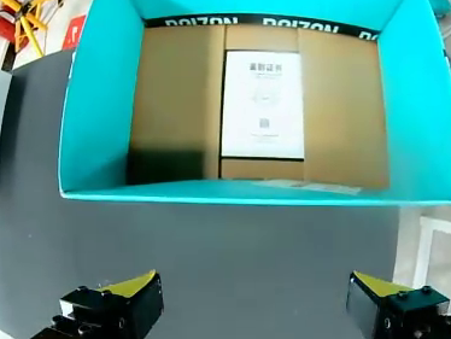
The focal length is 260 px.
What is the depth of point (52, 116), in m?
0.34
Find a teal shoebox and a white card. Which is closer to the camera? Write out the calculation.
Teal shoebox: pixel (98, 85), depth: about 24.0 cm
White card: pixel (263, 105), depth: about 34.7 cm
Depths: 24.0 < 34.7
Closer to the camera: teal shoebox
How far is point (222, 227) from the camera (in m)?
0.35
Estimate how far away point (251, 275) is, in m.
0.35
